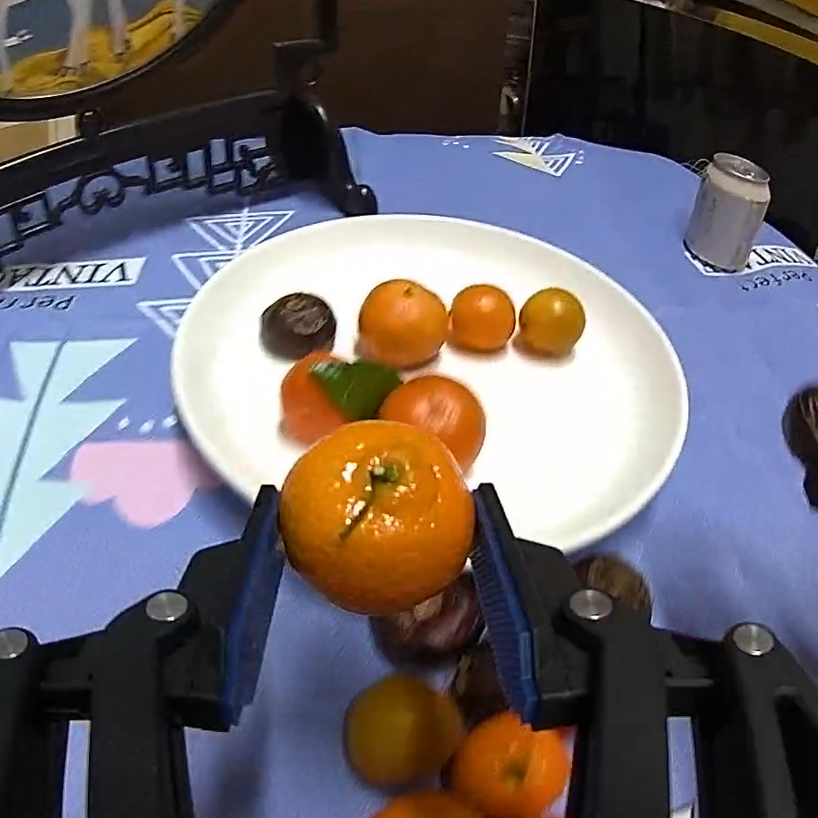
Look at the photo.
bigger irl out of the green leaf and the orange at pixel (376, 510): the orange
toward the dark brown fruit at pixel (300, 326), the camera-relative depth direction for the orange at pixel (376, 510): farther
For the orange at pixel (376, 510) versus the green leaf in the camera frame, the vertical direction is down.
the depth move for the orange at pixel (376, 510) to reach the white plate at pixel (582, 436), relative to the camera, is farther
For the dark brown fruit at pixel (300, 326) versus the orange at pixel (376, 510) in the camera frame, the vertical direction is up.
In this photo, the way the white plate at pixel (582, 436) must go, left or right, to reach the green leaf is left.
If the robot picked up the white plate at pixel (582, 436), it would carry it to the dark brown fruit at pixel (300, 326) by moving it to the left in the frame.
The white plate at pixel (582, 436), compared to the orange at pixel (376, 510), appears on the right side in the image.
